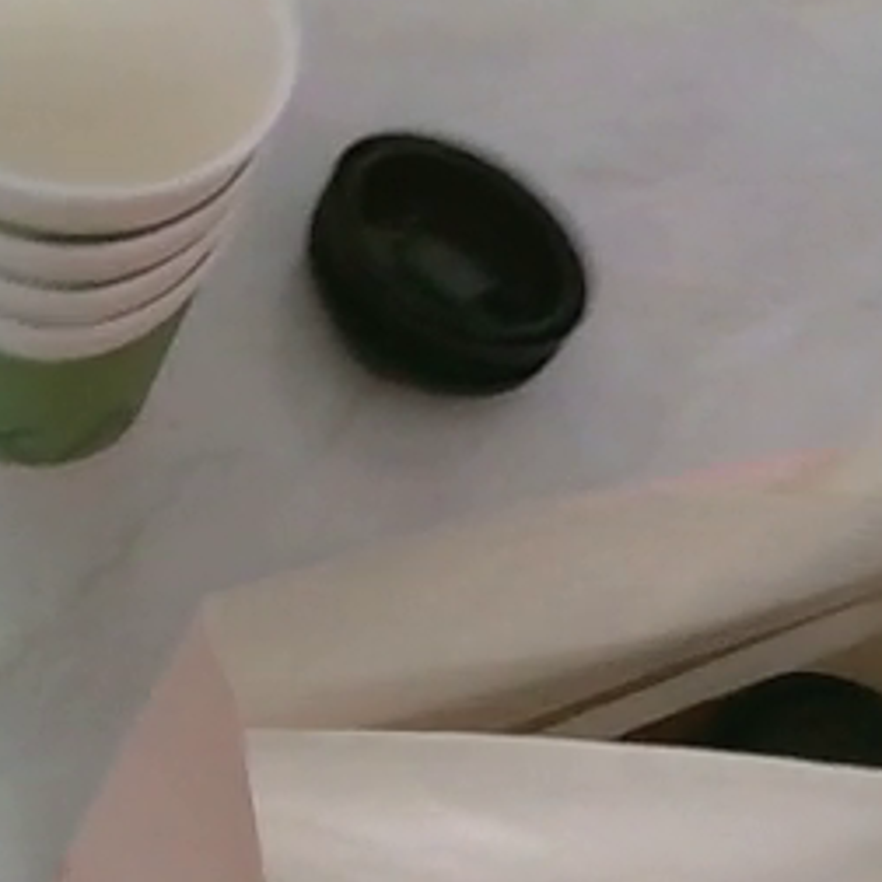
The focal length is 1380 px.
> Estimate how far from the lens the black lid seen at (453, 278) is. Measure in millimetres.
441 mm
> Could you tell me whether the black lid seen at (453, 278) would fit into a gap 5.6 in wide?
yes
